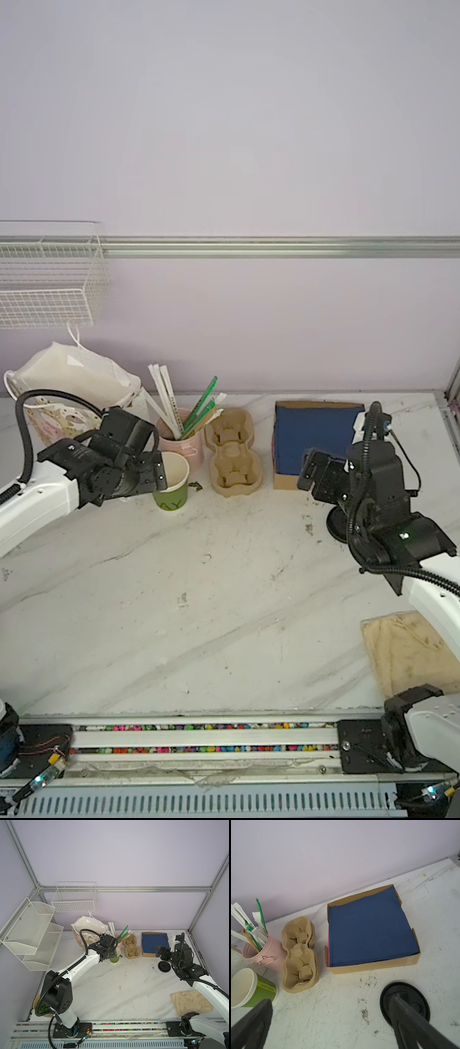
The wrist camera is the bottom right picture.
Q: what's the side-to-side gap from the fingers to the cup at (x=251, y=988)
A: Just about 17.8 centimetres to the left.
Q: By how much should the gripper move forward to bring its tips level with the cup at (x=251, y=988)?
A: The cup at (x=251, y=988) is 15.0 centimetres ahead.
